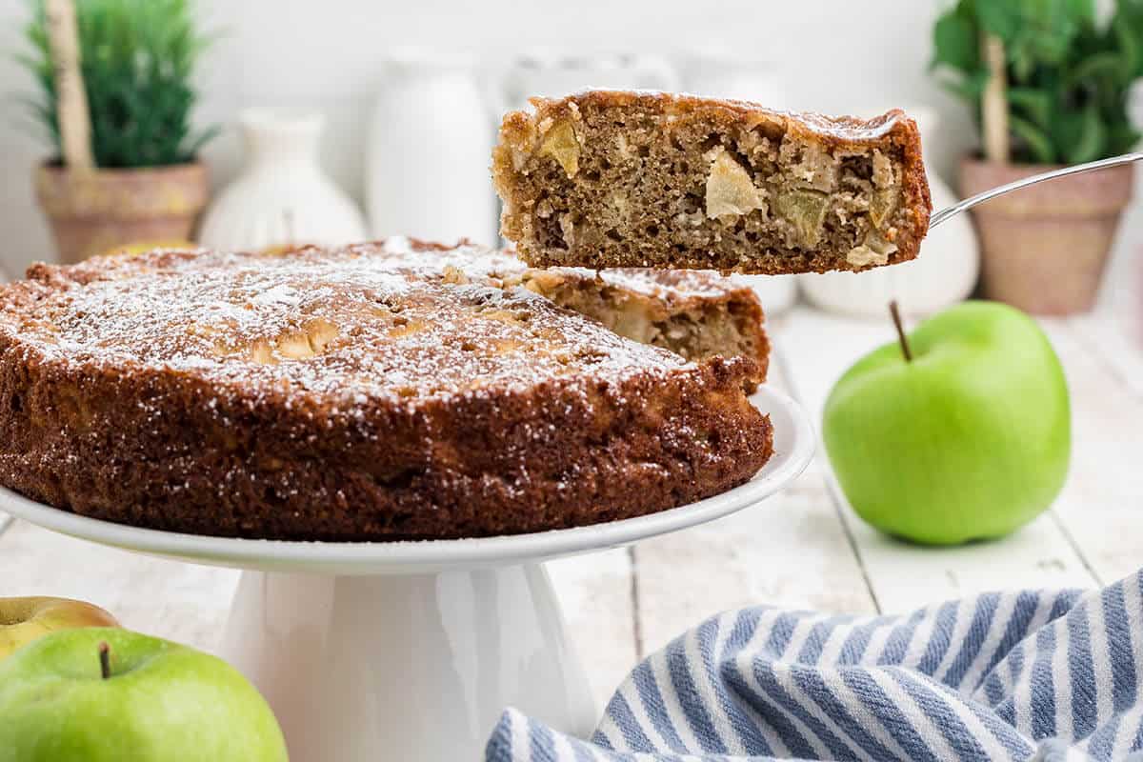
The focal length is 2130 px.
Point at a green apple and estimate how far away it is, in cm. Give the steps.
Location: (952, 428)
Endpoints: (847, 496), (1057, 359)
Apparent size = sqrt((1057 - 847)**2 + (496 - 359)**2) = 251 px
Real size ~ 9.1 cm
Distance from the camera = focal length * real size / apparent size = 2130 * 9.1 / 251 = 77.2 cm
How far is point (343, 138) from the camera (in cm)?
117.6
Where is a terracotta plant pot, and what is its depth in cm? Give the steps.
Location: (120, 206)
Endpoints: (45, 212), (205, 199)
Apparent size = sqrt((205 - 45)**2 + (212 - 199)**2) = 161 px
Real size ~ 8.2 cm
Distance from the camera = focal length * real size / apparent size = 2130 * 8.2 / 161 = 108.5 cm
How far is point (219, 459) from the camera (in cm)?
60.9
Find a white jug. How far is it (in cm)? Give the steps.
Location: (430, 152)
Endpoints: (425, 51), (436, 239)
Apparent size = sqrt((436 - 425)**2 + (239 - 51)**2) = 188 px
Real size ~ 9.8 cm
Distance from the camera = focal length * real size / apparent size = 2130 * 9.8 / 188 = 111.0 cm
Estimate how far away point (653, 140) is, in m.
0.66
